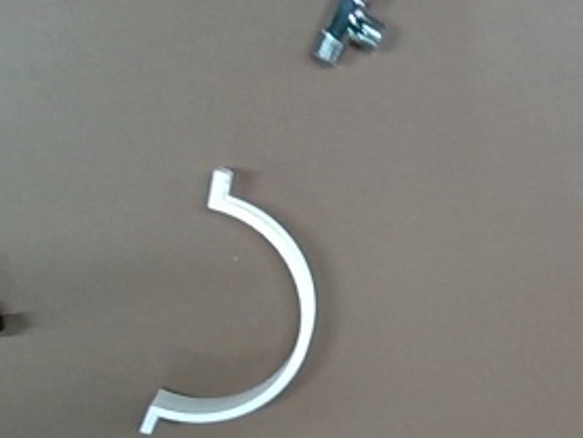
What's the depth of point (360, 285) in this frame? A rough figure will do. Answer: 57 cm
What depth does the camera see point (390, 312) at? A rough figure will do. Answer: 57 cm
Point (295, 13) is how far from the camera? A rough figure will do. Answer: 54 cm
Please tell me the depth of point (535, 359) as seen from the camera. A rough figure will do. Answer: 56 cm
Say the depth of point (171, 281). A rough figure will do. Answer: 58 cm
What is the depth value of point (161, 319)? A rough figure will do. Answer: 59 cm
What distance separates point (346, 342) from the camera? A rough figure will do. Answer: 58 cm
